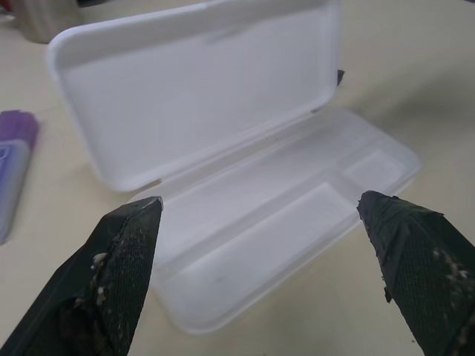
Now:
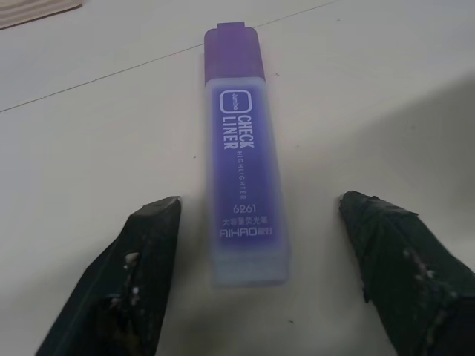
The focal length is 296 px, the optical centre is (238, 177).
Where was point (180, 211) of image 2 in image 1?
on the gripper
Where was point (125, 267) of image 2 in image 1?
on the gripper
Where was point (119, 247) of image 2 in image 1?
on the gripper
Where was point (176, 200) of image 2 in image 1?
on the gripper
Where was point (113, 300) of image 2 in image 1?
on the gripper
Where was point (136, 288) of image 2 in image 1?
on the gripper
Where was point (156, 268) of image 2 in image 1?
on the gripper
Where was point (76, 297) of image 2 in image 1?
on the gripper
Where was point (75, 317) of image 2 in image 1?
on the gripper
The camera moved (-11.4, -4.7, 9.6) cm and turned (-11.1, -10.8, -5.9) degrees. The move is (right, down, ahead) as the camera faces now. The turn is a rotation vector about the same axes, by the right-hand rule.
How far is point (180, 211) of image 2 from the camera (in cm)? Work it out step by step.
In image 1: it moves with the camera, so can't triangulate
Depth by eye ≈ 10.2 cm
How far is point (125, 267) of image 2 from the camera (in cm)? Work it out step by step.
In image 1: it moves with the camera, so can't triangulate
Depth by eye ≈ 6.4 cm
